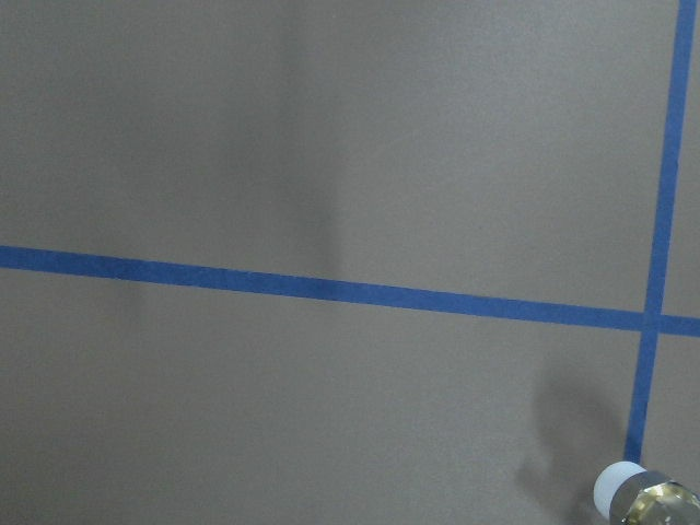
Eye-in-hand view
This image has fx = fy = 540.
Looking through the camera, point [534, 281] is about 27.4 cm away.
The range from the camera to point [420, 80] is 26.2 cm.
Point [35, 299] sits 24.7 cm from the camera.
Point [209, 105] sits 25.1 cm from the camera.
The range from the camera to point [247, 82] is 25.3 cm.
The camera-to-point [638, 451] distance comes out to 28.6 cm.
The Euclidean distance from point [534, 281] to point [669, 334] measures 8.2 cm.
